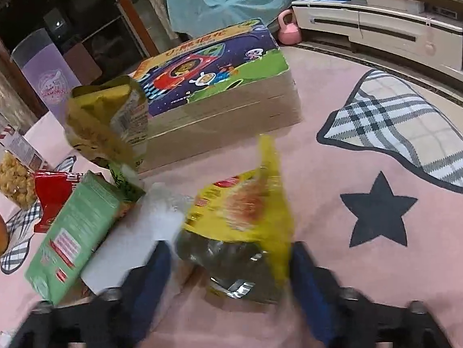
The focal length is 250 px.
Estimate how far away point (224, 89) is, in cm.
17.3
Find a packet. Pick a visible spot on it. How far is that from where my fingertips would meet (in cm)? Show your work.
Where the fingertips would meet: at (230, 250), depth ≈ 12.9 cm
Packet: at (237, 229), depth ≈ 9.5 cm
Ahead = object depth − fingertip depth = 9.5 − 12.9 = -3.4 cm
Right of the fingertips ≈ 0.2 cm
Down from the fingertips ≈ -1.8 cm
Distance = √(ahead² + right² + down²) = √((-3.4)² + 0.2² + (-1.8)²) = 3.9 cm
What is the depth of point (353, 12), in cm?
95.8
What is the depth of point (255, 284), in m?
0.097
